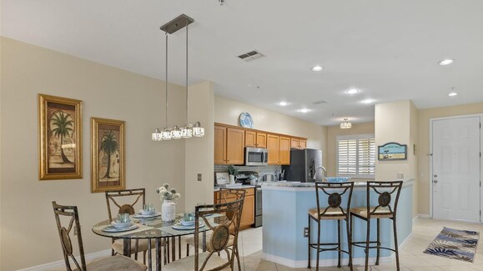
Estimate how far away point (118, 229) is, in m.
2.295
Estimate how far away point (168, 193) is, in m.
2.625
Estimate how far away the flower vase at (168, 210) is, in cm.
261.7
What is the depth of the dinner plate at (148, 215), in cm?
277.9
